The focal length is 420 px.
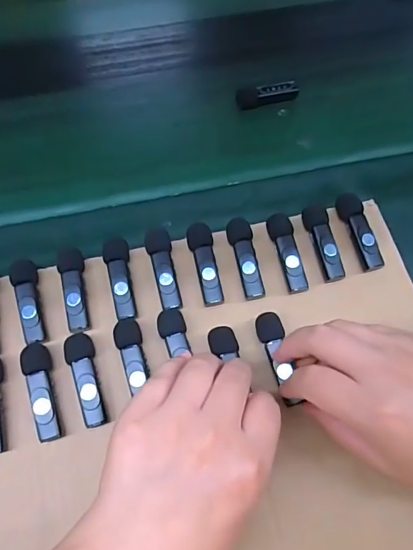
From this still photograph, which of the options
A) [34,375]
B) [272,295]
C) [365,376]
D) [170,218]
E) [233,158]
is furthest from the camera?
[233,158]

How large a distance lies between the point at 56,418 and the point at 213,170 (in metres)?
0.264

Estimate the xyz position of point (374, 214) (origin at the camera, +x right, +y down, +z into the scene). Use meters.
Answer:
(0.140, -0.050, 0.350)

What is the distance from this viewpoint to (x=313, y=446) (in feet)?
0.941

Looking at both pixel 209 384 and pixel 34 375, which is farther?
pixel 34 375

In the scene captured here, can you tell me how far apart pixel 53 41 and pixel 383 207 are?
612 millimetres

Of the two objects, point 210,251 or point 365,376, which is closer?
point 365,376

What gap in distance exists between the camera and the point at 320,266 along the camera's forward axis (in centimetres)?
32.7

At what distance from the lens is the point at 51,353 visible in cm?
30.1

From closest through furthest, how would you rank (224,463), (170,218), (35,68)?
(224,463), (170,218), (35,68)

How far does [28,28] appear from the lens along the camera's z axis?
666 millimetres

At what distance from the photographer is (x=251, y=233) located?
0.331m

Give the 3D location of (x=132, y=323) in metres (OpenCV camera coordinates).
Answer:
(-0.054, 0.036, 0.305)

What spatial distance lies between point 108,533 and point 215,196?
0.283m

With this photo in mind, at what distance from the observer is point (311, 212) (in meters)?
0.335

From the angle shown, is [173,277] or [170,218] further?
[170,218]

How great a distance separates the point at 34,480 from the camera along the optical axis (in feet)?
0.929

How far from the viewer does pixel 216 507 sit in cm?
19.4

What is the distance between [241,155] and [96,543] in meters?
0.347

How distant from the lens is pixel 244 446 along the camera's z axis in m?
0.202

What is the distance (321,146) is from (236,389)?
278 mm

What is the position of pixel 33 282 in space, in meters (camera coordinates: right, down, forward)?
(-0.129, 0.006, 0.314)

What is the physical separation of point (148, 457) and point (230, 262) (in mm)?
162
